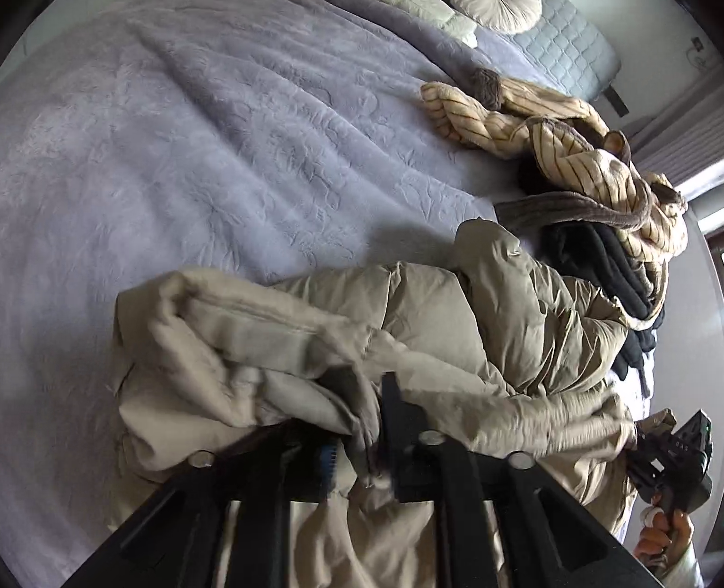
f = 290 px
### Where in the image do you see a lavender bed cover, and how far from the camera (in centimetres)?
[217, 149], 22 cm

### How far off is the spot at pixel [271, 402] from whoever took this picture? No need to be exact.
7 cm

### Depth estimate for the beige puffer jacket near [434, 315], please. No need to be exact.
18 cm

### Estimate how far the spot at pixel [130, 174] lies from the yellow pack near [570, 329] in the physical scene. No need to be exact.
I don't see the yellow pack anywhere in the frame.

